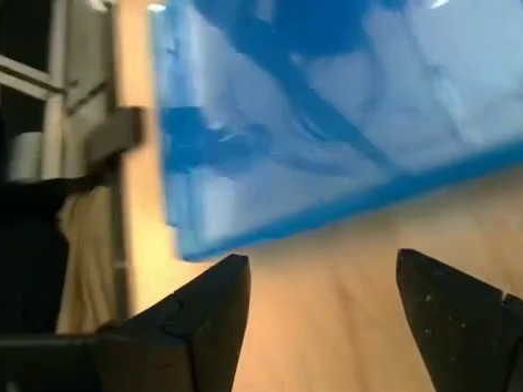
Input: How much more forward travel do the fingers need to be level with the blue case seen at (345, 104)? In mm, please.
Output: 51
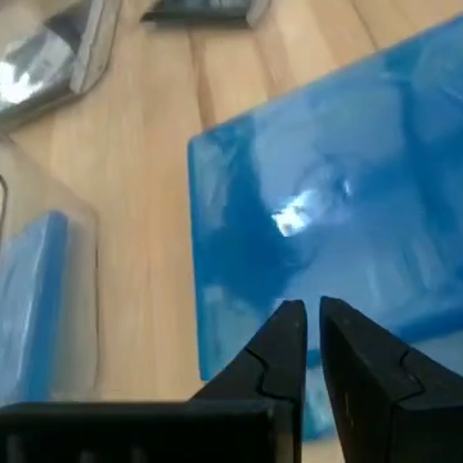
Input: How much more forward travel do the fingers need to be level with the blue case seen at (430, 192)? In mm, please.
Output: 58
